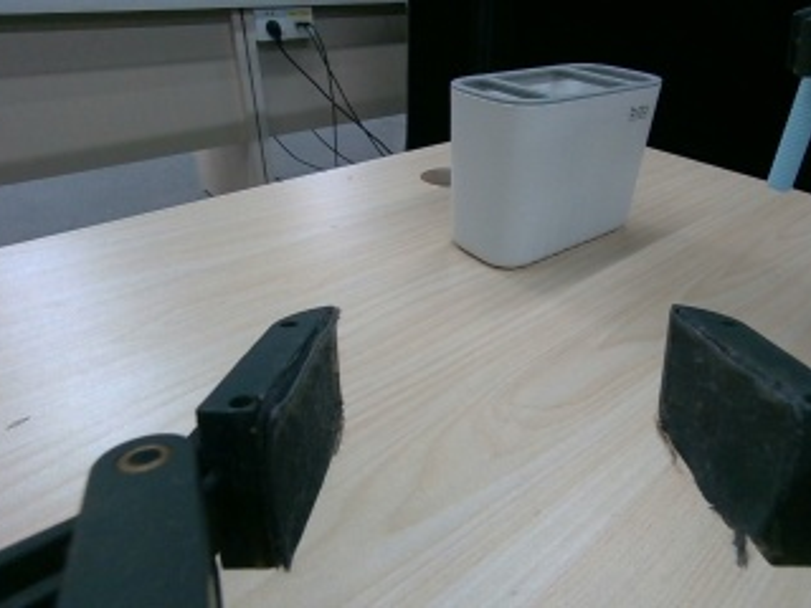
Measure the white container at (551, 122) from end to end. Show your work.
Physical span ≈ 13.7 cm
Opposite edges: (556, 67), (556, 252)
Span in the image = 252 - 67 = 185 px
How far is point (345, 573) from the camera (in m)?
0.191
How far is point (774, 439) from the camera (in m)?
0.071
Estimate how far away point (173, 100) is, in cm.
138.8
